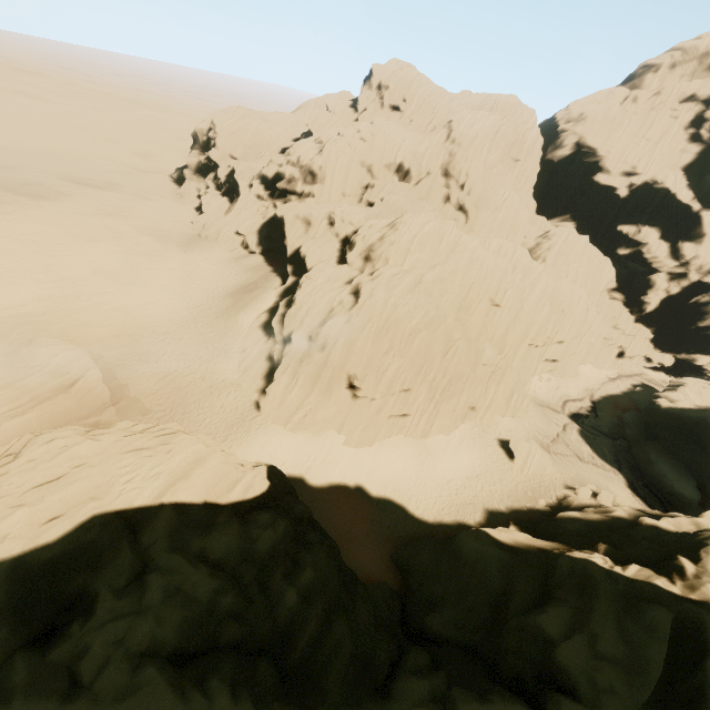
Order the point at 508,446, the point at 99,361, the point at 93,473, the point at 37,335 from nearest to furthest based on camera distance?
1. the point at 93,473
2. the point at 37,335
3. the point at 99,361
4. the point at 508,446

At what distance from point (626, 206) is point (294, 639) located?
67.1 meters

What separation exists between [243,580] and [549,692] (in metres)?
13.9

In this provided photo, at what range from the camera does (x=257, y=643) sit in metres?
10.3

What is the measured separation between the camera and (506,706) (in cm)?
1329

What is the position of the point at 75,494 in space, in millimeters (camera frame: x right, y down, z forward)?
(-8246, 4115, 10492)

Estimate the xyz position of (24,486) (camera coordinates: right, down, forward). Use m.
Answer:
(-9.62, 3.83, 10.35)

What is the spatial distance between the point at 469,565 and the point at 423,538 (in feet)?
15.2

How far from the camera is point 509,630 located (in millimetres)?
17172

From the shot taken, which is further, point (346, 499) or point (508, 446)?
point (508, 446)

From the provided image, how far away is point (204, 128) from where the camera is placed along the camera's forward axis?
65938 millimetres

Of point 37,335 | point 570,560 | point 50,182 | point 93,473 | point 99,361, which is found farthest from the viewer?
point 50,182

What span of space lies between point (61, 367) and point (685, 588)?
36.3 meters

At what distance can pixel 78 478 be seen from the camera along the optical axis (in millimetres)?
10961

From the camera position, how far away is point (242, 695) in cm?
851

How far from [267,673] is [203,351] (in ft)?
87.2

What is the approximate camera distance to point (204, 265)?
4419 cm

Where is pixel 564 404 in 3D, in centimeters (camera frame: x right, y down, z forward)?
(2505, 591, 4253)

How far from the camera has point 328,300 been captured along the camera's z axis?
3166 centimetres

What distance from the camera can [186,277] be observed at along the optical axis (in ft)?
135

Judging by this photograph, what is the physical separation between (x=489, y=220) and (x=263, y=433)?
38623mm

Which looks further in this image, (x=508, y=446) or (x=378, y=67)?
(x=378, y=67)

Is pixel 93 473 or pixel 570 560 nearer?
pixel 93 473
